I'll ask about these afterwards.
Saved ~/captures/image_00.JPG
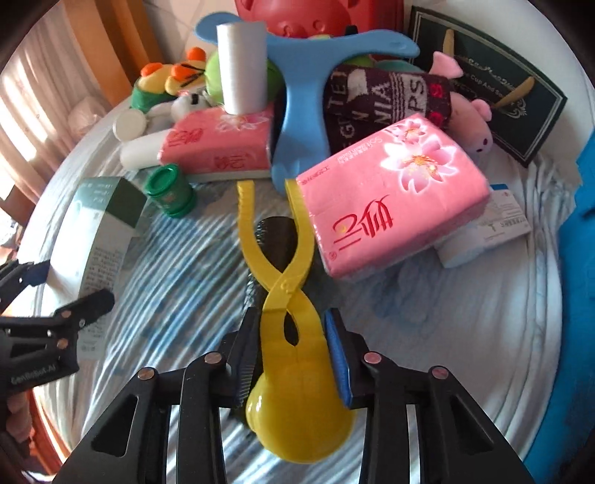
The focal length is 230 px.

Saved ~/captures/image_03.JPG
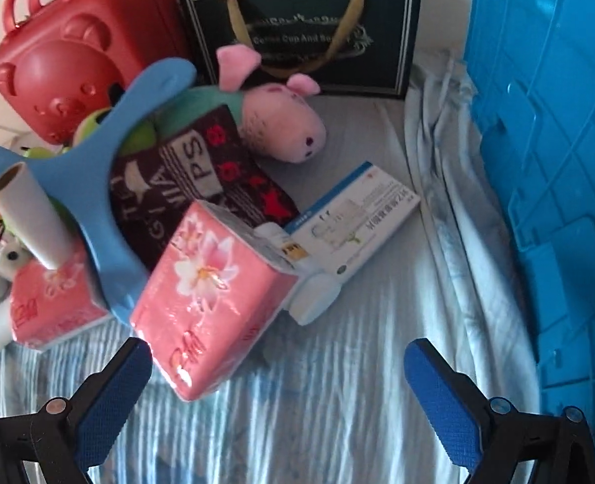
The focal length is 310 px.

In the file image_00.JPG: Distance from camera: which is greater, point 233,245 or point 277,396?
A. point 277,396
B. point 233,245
B.
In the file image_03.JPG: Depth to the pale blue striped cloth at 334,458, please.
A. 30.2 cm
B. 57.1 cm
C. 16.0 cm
C.
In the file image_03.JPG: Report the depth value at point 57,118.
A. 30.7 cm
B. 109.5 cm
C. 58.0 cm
A.
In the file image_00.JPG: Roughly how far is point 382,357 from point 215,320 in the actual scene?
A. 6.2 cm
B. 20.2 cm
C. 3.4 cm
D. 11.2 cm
D.
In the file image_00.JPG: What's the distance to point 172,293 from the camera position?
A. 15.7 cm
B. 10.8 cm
A.
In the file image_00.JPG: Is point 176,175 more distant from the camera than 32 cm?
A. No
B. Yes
A.
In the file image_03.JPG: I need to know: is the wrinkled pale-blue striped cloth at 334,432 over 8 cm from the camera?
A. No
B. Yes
B.
